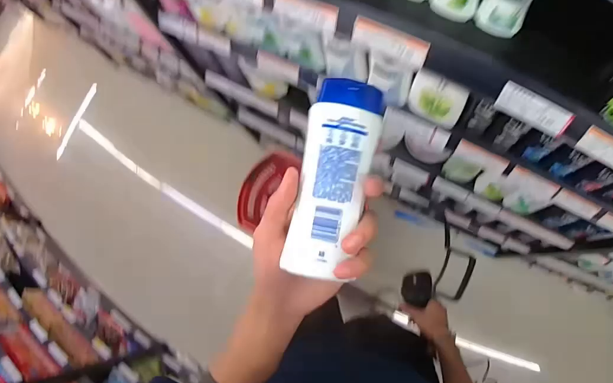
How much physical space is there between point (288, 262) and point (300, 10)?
1.083ft

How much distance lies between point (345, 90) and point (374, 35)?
0.175 m

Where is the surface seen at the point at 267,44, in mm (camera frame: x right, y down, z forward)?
(-80, -266, 631)

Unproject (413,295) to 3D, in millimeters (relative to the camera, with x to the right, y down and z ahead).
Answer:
(206, 213, 687)

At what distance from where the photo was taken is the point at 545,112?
1.159ft

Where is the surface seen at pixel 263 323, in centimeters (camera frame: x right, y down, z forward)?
(-4.5, 12.7, 33.6)

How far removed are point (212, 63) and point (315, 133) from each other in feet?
2.593

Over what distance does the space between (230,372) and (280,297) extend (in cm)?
14.4

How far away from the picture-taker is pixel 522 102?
0.360 meters

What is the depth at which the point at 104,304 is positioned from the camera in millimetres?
1794

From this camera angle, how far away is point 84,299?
1.757 metres

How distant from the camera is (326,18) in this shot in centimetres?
42.5

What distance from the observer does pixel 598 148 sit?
1.113ft

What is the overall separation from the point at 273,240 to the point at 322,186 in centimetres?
6.1

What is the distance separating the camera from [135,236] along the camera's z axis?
266.3 centimetres

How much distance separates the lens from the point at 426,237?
1.429 m

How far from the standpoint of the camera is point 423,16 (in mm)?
418

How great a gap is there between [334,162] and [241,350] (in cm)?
23.0

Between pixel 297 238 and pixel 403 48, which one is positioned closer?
pixel 297 238
